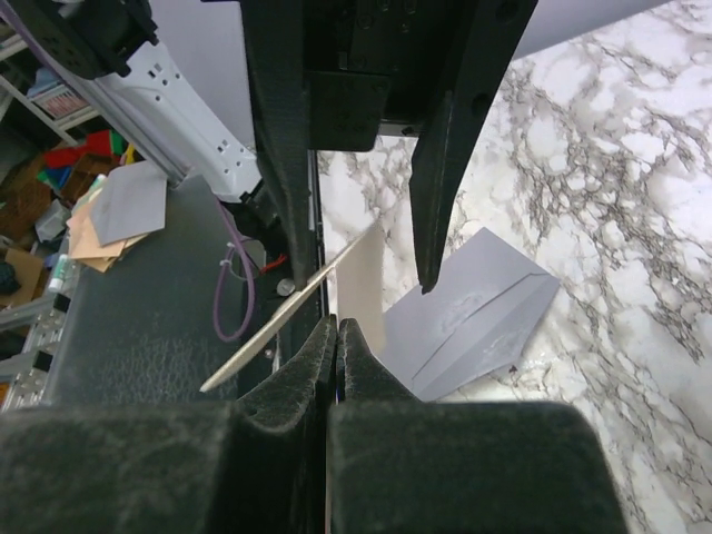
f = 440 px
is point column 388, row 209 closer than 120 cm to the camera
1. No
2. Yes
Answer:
2
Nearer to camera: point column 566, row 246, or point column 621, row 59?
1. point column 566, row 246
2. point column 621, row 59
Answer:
1
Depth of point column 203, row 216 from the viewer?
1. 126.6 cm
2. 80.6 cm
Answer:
2
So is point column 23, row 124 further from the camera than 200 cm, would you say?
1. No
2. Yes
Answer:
2
